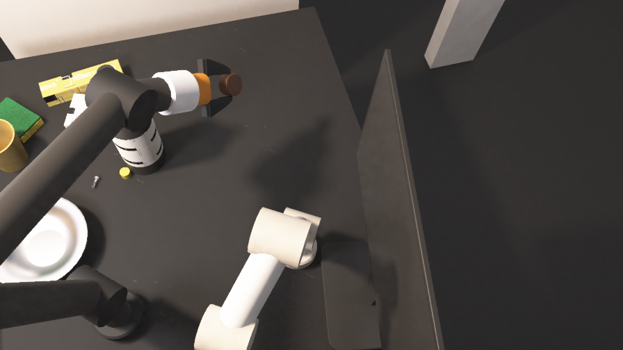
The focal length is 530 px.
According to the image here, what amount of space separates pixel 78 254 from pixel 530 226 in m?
1.599

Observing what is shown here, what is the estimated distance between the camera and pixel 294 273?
1.081 meters

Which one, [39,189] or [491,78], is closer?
[39,189]

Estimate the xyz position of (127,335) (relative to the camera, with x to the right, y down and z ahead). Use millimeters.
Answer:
(-340, 297, 984)

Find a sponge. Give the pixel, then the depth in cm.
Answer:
[20,119], 116.6 cm

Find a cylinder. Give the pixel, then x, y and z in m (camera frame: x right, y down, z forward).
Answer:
(230, 84), at (-0.146, -0.163, 0.960)

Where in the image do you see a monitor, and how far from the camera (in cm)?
(386, 244), 84.4 cm

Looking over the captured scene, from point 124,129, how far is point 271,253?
467 millimetres

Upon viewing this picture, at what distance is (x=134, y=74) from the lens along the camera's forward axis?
1267 mm

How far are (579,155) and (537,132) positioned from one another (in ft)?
0.612

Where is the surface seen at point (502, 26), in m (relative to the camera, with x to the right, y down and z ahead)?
(0.870, -0.680, 2.428)

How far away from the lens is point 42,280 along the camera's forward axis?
102.9 cm

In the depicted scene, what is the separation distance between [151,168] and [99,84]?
0.382 metres

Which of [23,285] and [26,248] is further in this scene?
[26,248]

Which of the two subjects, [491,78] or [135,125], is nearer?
[135,125]

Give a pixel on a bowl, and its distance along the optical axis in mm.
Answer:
[49, 247], 1069 mm

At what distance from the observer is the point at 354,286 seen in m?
1.067

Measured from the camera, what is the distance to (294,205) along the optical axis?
1146 mm

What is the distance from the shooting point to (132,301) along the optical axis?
1003mm

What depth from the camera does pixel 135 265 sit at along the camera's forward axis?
1068 millimetres

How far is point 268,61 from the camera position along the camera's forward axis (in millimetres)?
1308
